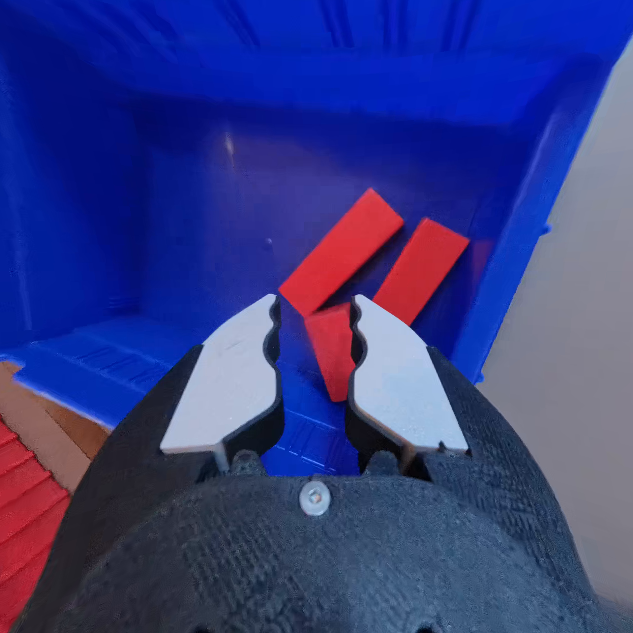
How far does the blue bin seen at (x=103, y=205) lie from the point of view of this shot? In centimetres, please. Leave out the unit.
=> 20.4
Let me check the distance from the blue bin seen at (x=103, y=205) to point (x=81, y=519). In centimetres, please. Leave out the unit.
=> 23.1
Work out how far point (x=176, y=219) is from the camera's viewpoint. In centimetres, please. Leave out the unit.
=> 22.2
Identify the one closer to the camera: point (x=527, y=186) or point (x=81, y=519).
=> point (x=81, y=519)
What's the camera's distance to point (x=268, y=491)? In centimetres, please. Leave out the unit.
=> 5.1
